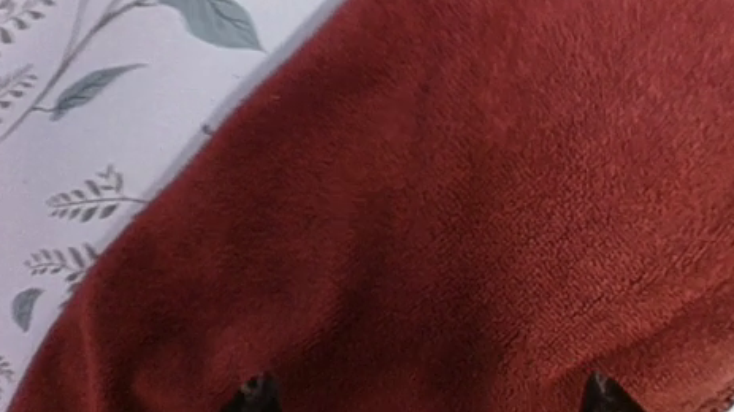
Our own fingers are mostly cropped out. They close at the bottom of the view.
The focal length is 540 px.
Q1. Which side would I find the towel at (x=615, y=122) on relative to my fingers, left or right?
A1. Right

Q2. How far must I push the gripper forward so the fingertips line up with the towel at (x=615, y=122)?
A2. 42 mm

